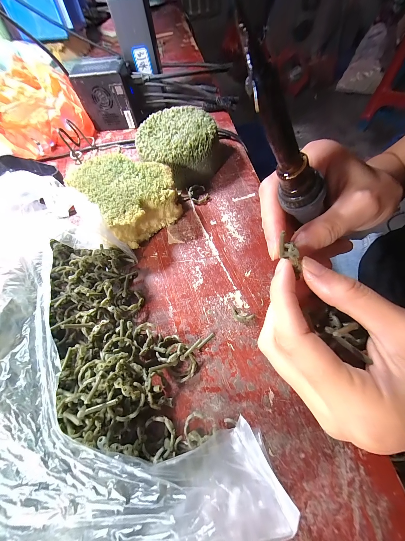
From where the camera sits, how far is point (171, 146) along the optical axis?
0.234m

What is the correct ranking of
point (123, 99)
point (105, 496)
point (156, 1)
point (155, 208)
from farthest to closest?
point (156, 1), point (123, 99), point (155, 208), point (105, 496)

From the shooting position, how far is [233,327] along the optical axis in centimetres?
17.6

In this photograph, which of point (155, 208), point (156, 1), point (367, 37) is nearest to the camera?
point (155, 208)

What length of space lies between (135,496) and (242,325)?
12.0 cm

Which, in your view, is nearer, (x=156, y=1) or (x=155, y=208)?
(x=155, y=208)

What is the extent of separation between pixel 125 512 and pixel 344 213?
185mm

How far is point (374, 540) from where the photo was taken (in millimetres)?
114

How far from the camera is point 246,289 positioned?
191mm

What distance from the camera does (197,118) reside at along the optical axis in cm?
24.9

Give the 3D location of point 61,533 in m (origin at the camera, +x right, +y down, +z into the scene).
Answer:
(-0.062, 0.116, 0.089)

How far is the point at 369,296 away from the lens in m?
0.094

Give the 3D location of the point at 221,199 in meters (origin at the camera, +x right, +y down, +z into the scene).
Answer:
(0.023, -0.088, 0.249)

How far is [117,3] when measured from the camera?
0.858ft

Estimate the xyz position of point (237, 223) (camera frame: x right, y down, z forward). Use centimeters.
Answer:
(3.9, -5.4, 23.0)

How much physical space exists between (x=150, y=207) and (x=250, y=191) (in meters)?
0.126

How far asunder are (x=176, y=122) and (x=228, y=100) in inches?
5.65

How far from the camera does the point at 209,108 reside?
0.337 metres

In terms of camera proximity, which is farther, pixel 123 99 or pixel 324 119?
pixel 324 119

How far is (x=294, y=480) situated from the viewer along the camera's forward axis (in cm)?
12.8

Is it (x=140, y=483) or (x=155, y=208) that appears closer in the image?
(x=140, y=483)

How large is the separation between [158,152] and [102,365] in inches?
8.86

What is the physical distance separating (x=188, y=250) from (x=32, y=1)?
621 mm
